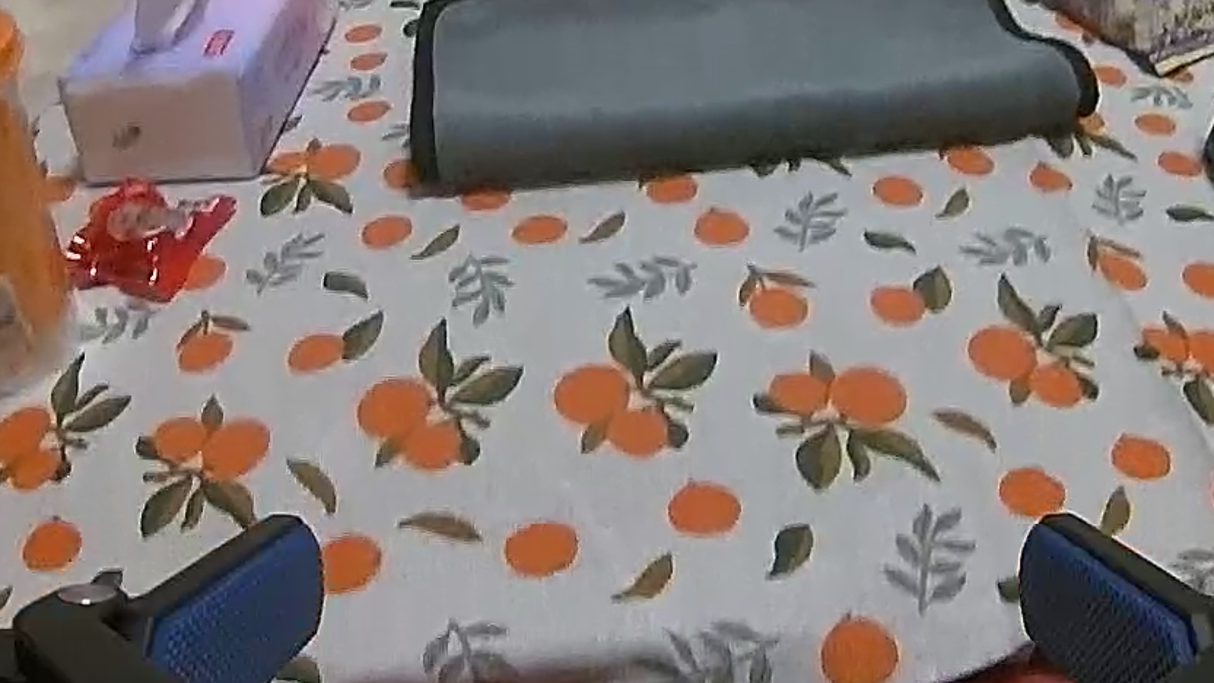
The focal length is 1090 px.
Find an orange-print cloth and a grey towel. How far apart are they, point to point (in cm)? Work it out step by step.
Orange-print cloth: at (669, 374), depth ≈ 35.0 cm
Grey towel: at (743, 79), depth ≈ 46.0 cm
Offset across the image ≈ 11.9 cm
Depth offset = 46.0 - 35.0 = 11.0 cm
Distance = √(offset across the image² + depth offset²) = √(11.9² + 11.0²) = 16.2 cm
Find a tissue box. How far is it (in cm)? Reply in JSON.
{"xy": [202, 67], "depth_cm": 40.8}
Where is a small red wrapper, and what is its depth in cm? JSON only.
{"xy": [151, 235], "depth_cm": 38.8}
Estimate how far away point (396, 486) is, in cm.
31.2
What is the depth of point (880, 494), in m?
0.31
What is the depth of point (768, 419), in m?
0.33
